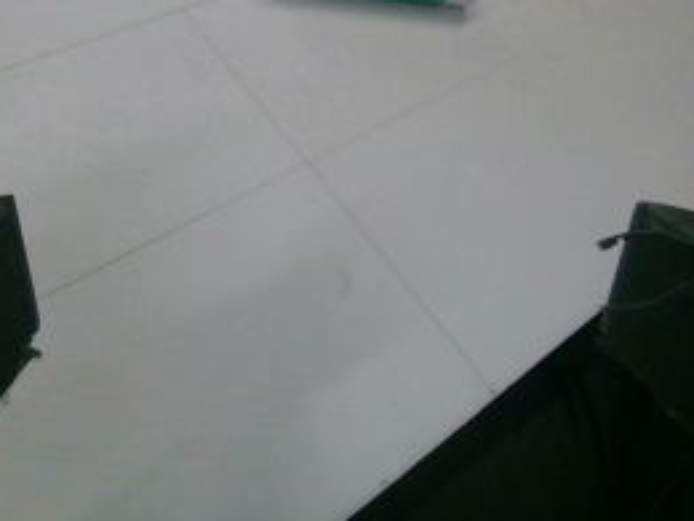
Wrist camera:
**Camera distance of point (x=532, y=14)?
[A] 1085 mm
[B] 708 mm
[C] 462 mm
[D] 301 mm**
[D] 301 mm

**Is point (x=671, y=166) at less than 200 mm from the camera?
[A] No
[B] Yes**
[A] No

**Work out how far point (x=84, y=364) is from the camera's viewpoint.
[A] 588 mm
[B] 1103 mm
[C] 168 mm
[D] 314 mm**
[C] 168 mm

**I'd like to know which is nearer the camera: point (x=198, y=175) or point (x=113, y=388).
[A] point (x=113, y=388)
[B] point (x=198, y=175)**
[A] point (x=113, y=388)

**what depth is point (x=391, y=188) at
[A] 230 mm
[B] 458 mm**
[A] 230 mm

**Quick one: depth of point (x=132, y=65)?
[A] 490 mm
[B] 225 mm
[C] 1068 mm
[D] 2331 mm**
[B] 225 mm

